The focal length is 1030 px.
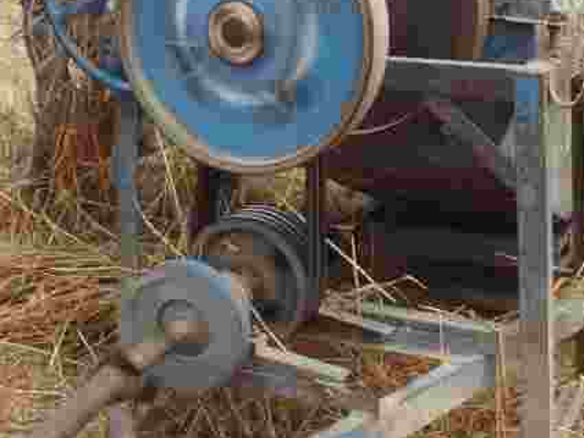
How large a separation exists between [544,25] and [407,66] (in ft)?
1.71

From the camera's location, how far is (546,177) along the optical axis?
297 cm

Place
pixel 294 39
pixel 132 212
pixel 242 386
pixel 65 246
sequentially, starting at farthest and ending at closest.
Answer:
pixel 65 246 > pixel 132 212 > pixel 242 386 > pixel 294 39

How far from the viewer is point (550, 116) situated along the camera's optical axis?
3.09 metres

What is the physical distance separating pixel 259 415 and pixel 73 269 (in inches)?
47.6

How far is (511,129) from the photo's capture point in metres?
3.22

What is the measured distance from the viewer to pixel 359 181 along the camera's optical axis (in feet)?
13.0

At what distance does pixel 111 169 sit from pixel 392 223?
139cm

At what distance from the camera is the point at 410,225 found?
4281mm

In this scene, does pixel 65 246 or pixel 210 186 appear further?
pixel 65 246

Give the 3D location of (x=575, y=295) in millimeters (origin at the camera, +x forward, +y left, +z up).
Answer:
(4140, -1141, -311)

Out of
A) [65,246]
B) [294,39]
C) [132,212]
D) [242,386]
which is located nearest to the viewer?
[294,39]

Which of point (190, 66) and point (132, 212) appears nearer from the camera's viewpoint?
point (190, 66)

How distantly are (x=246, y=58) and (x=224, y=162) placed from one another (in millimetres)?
332

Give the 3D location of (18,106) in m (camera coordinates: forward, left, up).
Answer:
(5.83, 1.50, 0.63)

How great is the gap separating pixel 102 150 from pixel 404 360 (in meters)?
1.81

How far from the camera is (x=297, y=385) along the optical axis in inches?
127

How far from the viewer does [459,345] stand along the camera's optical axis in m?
3.41

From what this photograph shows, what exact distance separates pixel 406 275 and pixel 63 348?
4.62 ft

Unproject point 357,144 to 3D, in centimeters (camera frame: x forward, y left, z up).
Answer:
(377, -24, 27)

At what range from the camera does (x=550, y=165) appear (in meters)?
3.01

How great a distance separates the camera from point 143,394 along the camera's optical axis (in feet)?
10.2

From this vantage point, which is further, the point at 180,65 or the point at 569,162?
the point at 569,162
